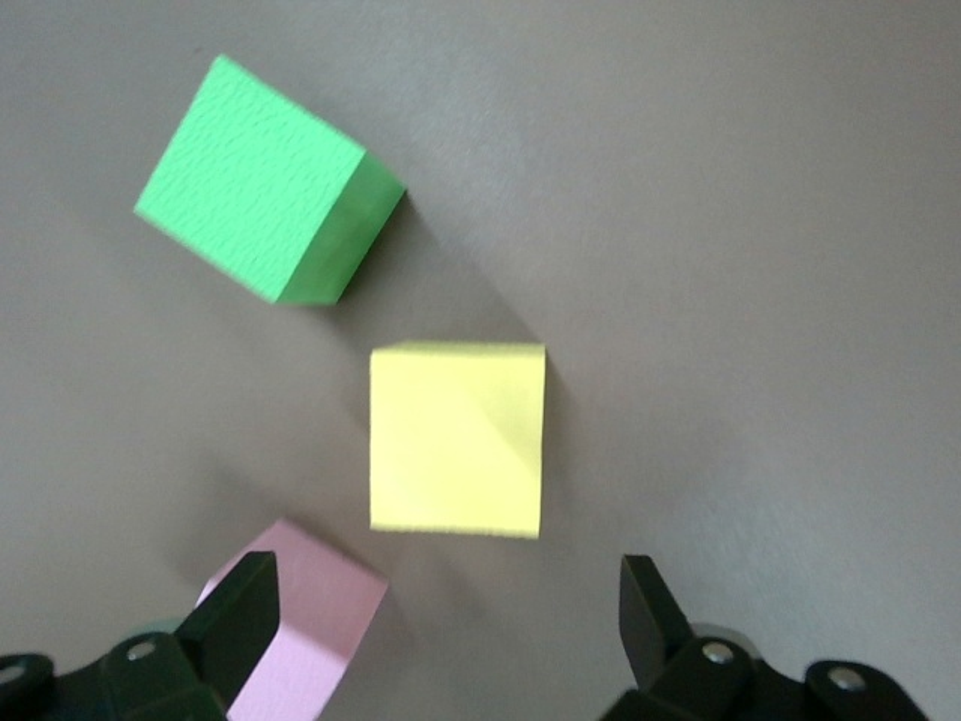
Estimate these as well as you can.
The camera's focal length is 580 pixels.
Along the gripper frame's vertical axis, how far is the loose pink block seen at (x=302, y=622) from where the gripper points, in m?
0.040m down
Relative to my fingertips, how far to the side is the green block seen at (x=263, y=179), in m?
0.064m left
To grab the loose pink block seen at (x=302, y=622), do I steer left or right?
Left
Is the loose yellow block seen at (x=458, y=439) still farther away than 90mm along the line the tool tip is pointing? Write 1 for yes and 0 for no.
0
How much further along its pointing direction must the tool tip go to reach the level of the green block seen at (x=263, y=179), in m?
About 0.040m
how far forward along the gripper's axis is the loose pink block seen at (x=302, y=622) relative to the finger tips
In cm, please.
About 5.4cm
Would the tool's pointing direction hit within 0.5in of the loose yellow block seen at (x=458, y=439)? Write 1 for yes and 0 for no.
0
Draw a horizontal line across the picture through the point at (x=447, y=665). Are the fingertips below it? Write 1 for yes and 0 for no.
0
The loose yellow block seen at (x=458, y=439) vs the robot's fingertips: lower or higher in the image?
Higher
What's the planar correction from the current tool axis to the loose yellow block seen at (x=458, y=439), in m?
0.001m right; 0.034m up
